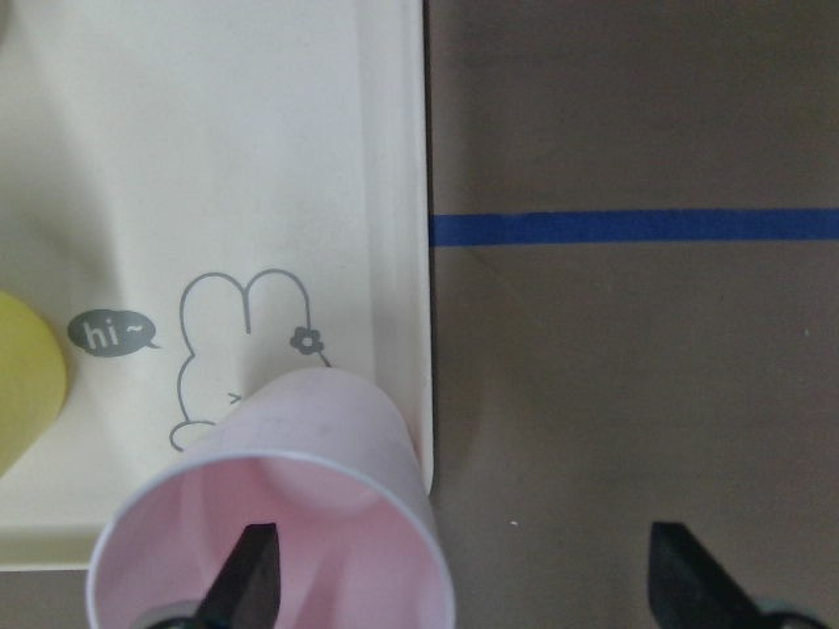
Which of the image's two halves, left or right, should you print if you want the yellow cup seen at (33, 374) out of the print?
right
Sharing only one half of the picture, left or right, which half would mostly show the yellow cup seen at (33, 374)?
left
